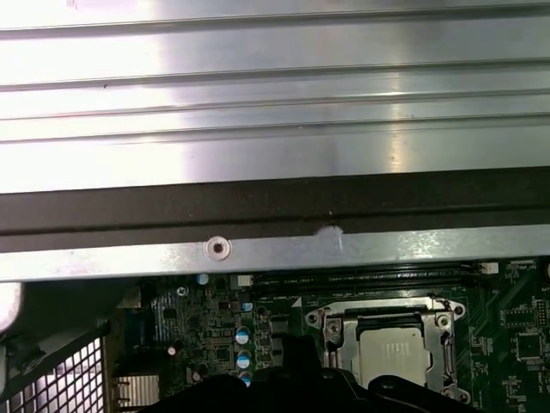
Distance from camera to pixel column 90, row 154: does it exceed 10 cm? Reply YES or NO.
YES
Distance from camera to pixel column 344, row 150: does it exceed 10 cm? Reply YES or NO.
YES
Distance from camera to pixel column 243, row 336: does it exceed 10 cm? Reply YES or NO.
YES
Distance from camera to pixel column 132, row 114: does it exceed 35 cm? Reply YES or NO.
NO
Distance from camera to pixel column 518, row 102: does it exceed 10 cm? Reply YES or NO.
YES
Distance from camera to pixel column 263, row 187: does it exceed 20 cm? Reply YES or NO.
NO
